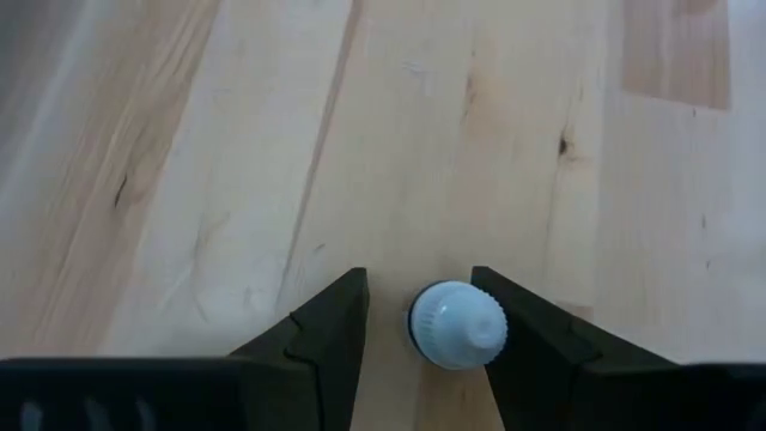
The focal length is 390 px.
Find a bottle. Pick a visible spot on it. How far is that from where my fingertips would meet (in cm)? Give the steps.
Where the fingertips would meet: pixel (421, 286), depth ≈ 11.0 cm
Bottle: pixel (457, 323), depth ≈ 7.7 cm
Ahead = object depth − fingertip depth = 7.7 − 11.0 = -3.3 cm
Right of the fingertips ≈ 0.4 cm
Down from the fingertips ≈ 0.2 cm
Straight-line distance = √(ahead² + right² + down²) = √((-3.3)² + 0.4² + 0.2²) = 3.3 cm
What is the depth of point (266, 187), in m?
0.110
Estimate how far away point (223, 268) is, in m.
0.106
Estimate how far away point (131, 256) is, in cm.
10.6
